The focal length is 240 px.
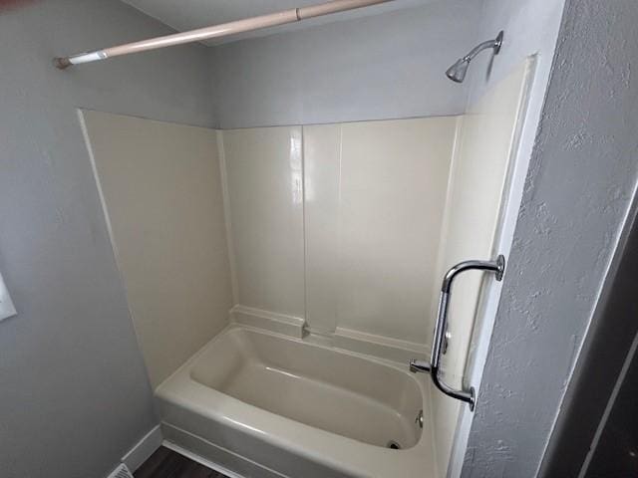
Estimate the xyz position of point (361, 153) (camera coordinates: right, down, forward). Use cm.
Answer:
(25, -50, 143)

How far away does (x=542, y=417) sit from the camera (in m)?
0.54

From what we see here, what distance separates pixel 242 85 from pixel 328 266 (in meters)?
1.33

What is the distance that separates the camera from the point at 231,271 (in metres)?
1.96

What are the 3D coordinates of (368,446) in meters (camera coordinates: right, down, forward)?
(0.22, 0.94, 1.11)

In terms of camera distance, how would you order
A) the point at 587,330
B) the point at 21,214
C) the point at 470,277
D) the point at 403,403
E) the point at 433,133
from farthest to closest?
the point at 403,403, the point at 433,133, the point at 21,214, the point at 470,277, the point at 587,330

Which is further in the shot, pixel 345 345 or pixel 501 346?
pixel 345 345

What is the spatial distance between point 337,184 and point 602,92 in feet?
3.90

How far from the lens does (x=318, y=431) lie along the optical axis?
1.17 m

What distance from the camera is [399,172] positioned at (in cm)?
139

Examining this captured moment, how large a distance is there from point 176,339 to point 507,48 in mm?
1992

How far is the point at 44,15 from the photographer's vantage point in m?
0.87

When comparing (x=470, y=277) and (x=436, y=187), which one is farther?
(x=436, y=187)

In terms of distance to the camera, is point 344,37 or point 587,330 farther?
point 344,37

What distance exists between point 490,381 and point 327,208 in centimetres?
120

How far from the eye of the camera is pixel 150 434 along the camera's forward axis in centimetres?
140

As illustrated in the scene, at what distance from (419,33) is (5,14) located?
160 centimetres

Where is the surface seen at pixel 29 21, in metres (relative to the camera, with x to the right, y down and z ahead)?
(-0.99, -0.75, 0.83)

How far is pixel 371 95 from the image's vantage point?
4.46 feet

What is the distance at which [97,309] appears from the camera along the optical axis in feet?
3.61

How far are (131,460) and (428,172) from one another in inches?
87.9

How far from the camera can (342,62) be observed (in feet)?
4.48

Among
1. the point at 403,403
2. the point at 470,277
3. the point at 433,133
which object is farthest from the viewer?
the point at 403,403
